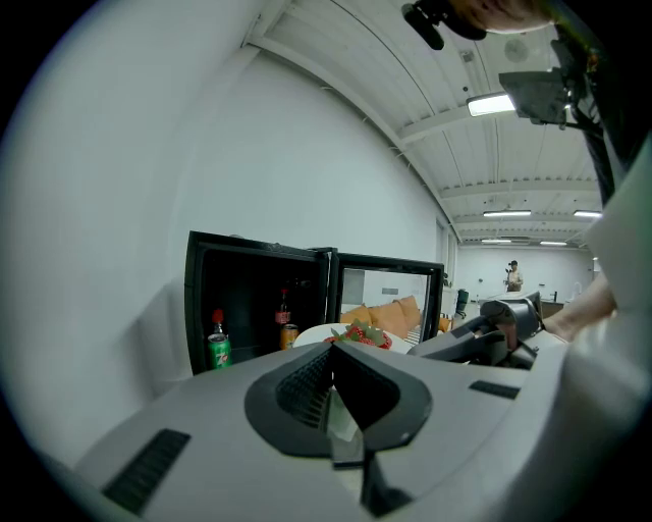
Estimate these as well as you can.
Depth reading at pixel (332, 372) (cm)?
10.0cm
From this vantage point, how far off is pixel (301, 381) (cm)?
6.8cm
Which one is more distant from the lens: pixel (312, 398) or pixel (446, 335)?
pixel (446, 335)
